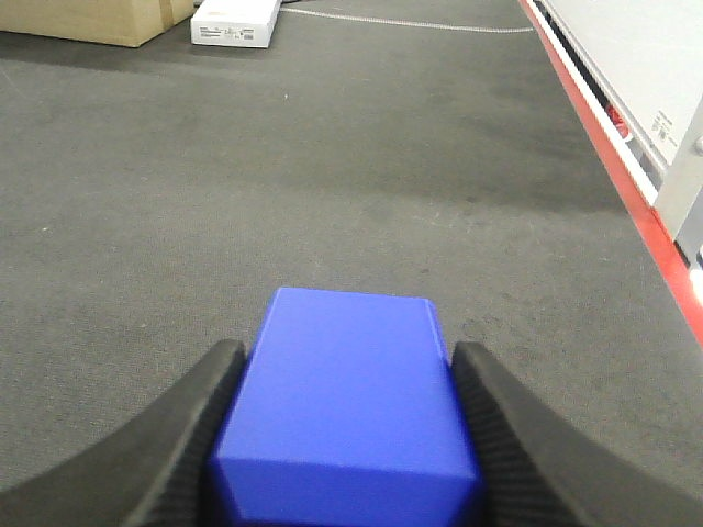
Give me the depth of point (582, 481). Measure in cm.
7.1 cm
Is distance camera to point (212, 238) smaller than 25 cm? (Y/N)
N
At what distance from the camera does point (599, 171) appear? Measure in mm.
714 mm
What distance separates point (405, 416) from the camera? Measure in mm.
100 mm
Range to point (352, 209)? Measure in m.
0.612 m
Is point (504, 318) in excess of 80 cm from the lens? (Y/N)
N
